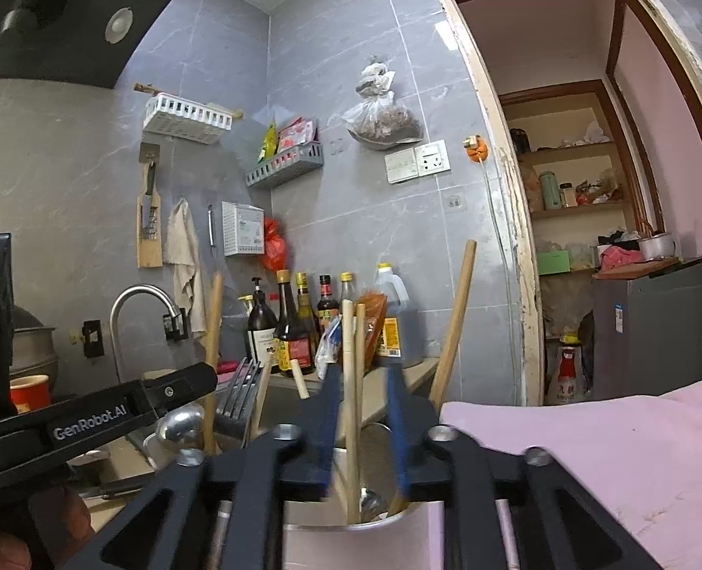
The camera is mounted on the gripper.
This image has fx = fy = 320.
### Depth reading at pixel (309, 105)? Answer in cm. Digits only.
96

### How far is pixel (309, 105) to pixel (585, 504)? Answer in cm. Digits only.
115

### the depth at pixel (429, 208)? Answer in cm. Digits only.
76

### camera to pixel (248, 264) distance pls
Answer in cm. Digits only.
95

